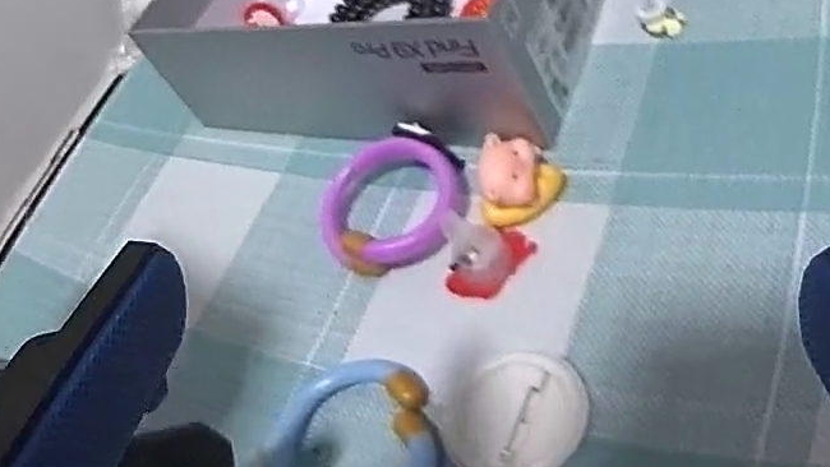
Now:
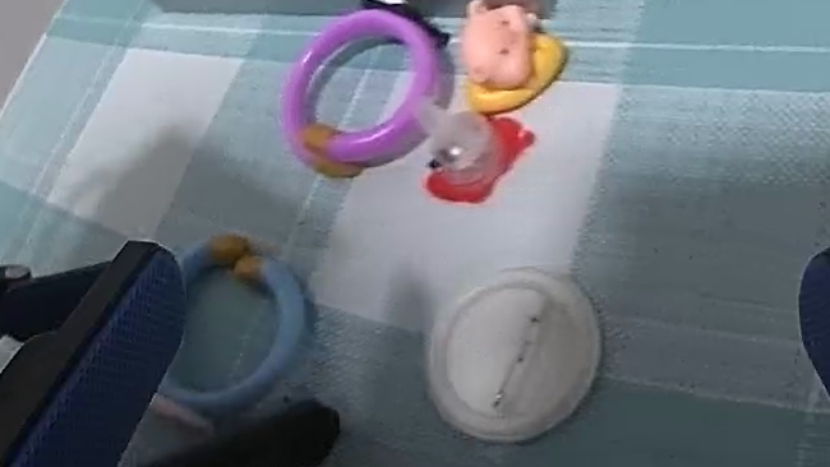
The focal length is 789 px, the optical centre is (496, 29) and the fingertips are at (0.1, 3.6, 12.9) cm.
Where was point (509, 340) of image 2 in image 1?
[513, 406]
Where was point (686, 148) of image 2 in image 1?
[661, 256]
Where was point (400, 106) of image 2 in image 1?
[424, 218]
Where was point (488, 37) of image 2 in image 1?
[500, 164]
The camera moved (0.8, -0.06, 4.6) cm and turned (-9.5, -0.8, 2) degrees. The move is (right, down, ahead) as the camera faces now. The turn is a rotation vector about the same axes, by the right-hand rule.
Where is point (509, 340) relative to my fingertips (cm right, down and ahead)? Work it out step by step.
Match in image 1: (513, 406)
Lens distortion: too large to triangulate
Estimated depth ≈ 16.9 cm
Right of the camera ≈ 0.3 cm
Down from the camera ≈ 7.1 cm
From the fingertips = (right, down, depth) - fingertips = (0.3, 7.1, 16.9) - (0.1, 3.6, 12.9) = (0.2, 3.5, 4.0) cm
Would the fingertips close on that exact spot? no
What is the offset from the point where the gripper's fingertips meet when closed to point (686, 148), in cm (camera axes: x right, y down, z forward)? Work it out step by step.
Match in image 1: (661, 256)
Lens distortion: too large to triangulate
Estimated depth ≈ 18.4 cm
Right of the camera = (x - centre x) · depth / focal length = (686 - 496) · 18.4 / 789 = 4.4 cm
Down from the camera = (y - centre y) · depth / focal length = (148 - 29) · 18.4 / 789 = 2.8 cm
From the fingertips = (right, down, depth) - fingertips = (4.4, 2.8, 18.4) - (0.1, 3.6, 12.9) = (4.3, -0.8, 5.5) cm
Would the fingertips close on that exact spot? no
